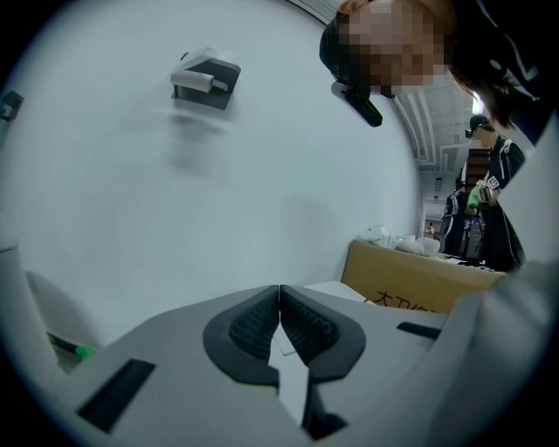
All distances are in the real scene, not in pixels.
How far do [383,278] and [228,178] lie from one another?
78.7 centimetres

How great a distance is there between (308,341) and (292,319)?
0.021 m

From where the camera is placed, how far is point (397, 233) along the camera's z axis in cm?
114.6

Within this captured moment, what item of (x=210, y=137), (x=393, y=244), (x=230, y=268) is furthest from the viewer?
(x=393, y=244)

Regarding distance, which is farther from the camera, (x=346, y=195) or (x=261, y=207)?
(x=346, y=195)

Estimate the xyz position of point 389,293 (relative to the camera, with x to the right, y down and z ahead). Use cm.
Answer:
(52.2, 34.8, 48.0)

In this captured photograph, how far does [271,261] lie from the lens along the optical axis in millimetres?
463

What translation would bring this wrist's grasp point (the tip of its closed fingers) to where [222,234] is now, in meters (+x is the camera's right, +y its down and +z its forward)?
(-0.179, -0.015, 0.262)

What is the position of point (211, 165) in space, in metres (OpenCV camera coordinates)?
(-0.193, -0.159, 0.334)

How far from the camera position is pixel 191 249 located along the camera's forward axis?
0.333 metres

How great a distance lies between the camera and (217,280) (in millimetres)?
378

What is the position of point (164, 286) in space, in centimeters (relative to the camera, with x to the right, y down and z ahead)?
(-34.6, 19.7, 29.7)

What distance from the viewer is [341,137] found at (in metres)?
0.568

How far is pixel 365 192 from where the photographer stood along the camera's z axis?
0.710 meters

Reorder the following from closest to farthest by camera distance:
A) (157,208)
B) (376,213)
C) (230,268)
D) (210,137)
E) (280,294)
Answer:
(280,294)
(157,208)
(210,137)
(230,268)
(376,213)

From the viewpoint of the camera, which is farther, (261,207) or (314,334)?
(261,207)

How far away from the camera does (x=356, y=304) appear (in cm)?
6.8

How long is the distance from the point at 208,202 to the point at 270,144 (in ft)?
0.895

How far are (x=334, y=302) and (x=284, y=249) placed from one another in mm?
413

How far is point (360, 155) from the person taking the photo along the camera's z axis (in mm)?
656

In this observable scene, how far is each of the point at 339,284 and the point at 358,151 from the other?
2.328ft

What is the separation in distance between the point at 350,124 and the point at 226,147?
695 mm

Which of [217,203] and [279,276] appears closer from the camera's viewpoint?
[217,203]

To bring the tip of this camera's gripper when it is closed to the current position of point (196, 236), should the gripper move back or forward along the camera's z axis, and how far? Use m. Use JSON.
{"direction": "forward", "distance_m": 0.226}

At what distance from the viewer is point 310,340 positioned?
2.67 inches

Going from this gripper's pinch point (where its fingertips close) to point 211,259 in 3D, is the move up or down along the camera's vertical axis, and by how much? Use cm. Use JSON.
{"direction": "down", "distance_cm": 6.2}

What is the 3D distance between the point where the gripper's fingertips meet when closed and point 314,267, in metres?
0.518
